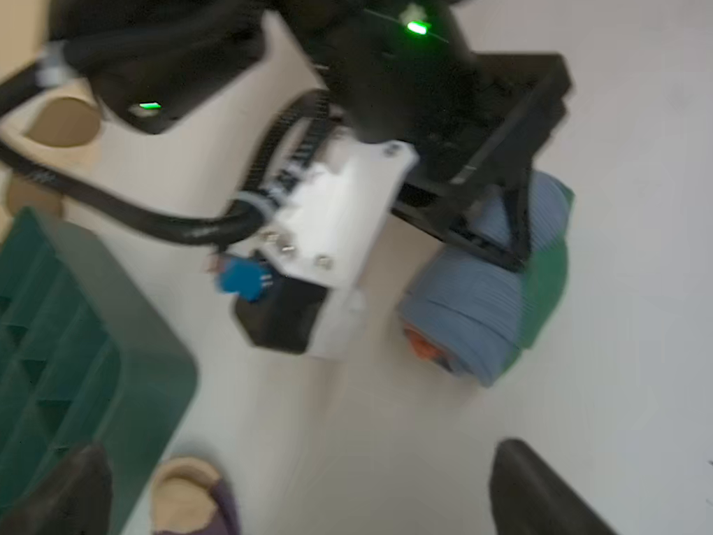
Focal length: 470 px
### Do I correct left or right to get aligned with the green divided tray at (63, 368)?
left

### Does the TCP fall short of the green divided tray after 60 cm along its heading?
No

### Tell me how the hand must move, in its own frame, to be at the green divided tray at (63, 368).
Left 21.9 cm, then down 23.8 cm, then forward 26.5 cm

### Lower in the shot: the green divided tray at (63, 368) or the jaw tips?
The jaw tips

